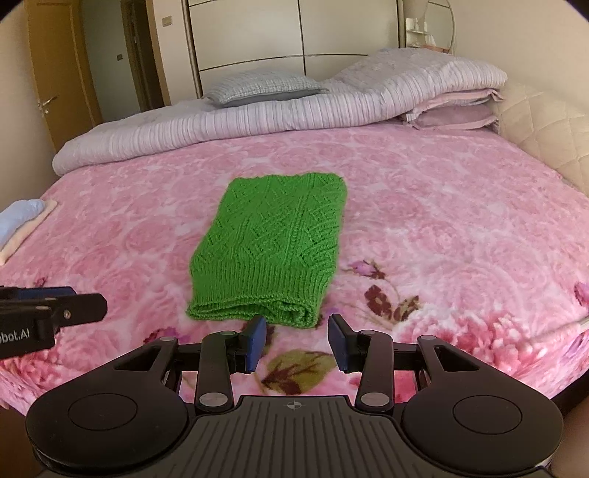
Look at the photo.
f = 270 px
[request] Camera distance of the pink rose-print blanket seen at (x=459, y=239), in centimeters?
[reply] Close to 38.8 centimeters.
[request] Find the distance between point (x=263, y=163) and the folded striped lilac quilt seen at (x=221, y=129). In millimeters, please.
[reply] That's roughly 301 millimeters.
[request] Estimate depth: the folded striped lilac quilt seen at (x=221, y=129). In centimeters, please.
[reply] It's about 83.9 centimeters away.
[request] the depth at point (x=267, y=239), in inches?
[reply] 13.3 inches.
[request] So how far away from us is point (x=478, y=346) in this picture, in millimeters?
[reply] 239 millimeters.
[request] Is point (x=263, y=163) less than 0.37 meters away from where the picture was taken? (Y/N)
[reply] N
